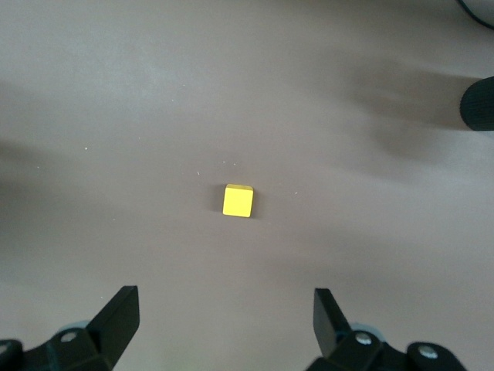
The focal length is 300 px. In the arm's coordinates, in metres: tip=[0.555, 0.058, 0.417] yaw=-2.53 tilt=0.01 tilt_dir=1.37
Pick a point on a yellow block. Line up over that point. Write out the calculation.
Yellow block: pixel (237, 205)
Where the gripper would land: (242, 194)
Gap right in the picture: about -0.009 m
Gap up in the picture: about -0.020 m
Picture right, in the arm's axes = (cos(yaw), sin(yaw)) = (cos(-2.53), sin(-2.53)) = (-0.819, -0.574)
Picture up, in the arm's axes = (-sin(yaw), cos(yaw)) = (0.574, -0.819)
Move = gap right * picture right + gap up * picture up = -0.009 * (-0.819, -0.574) + (-0.020) * (0.574, -0.819) = (-0.004, 0.022) m
Target = tip + move = (0.555, 0.058) + (-0.004, 0.022) = (0.551, 0.080) m
Distance to move = sqrt((-0.004)^2 + 0.022^2) = 0.022 m
Lined up already (within 0.02 m)? 0.022 >= 0.02, so no
